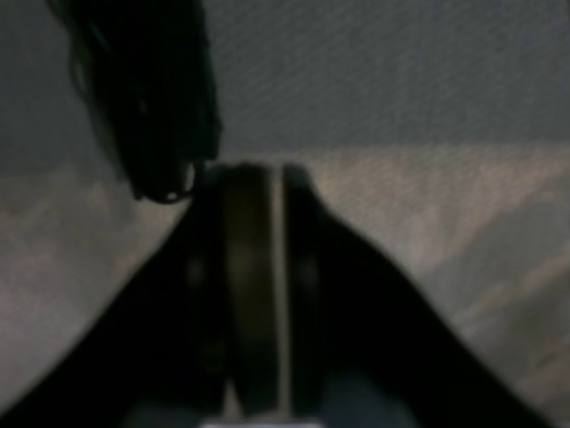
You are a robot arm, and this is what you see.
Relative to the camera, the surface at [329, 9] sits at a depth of 20.7 inches.
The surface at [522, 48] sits 21.9 inches from the camera.
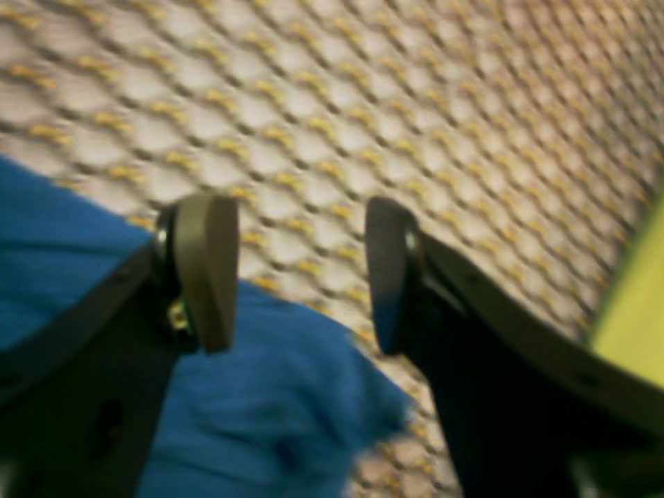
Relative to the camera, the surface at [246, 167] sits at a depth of 8.2 inches.
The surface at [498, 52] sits 10.8 inches from the camera.
